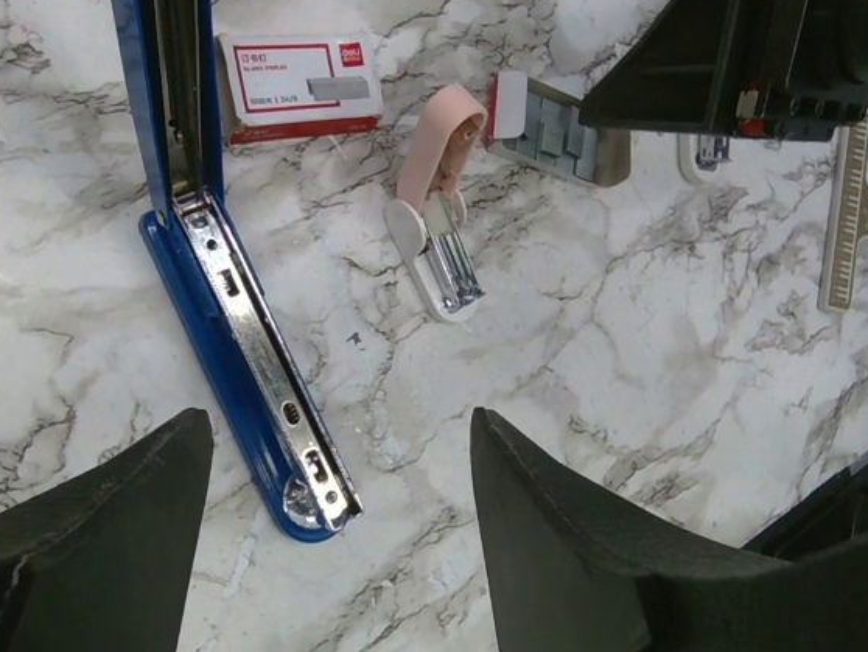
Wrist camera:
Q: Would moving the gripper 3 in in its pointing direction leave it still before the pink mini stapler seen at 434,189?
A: yes
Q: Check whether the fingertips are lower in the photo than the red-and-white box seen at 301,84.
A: Yes.
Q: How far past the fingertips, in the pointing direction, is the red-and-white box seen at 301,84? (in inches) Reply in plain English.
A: Moving straight along its axis, the tool tip reaches the level of the red-and-white box seen at 301,84 after 7.0 in.
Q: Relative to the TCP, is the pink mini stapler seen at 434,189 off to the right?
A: yes
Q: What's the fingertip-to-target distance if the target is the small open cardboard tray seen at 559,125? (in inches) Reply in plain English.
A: The Euclidean distance from the gripper fingertips to the small open cardboard tray seen at 559,125 is 10.3 in.
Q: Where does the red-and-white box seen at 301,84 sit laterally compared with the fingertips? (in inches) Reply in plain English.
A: The sideways correction needed to align the end effector with the red-and-white box seen at 301,84 is 0.8 in left.
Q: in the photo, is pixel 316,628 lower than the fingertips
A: Yes.
